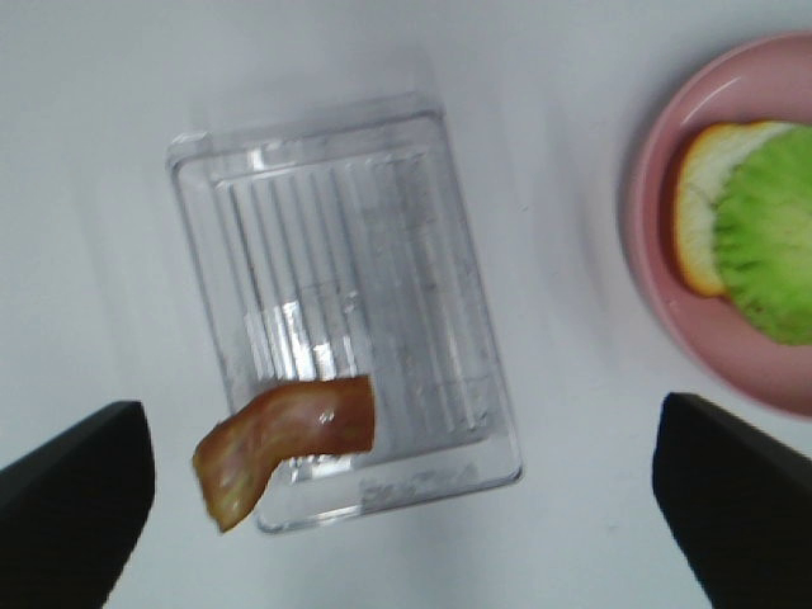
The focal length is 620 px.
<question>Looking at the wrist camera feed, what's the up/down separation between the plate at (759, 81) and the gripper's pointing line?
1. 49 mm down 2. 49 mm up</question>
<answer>2</answer>
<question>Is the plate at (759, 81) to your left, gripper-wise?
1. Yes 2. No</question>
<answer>2</answer>
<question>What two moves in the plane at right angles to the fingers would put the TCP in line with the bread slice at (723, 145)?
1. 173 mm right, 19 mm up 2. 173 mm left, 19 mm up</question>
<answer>1</answer>
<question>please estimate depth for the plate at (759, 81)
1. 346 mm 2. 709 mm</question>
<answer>1</answer>
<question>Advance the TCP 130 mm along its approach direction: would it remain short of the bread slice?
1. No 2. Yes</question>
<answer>2</answer>
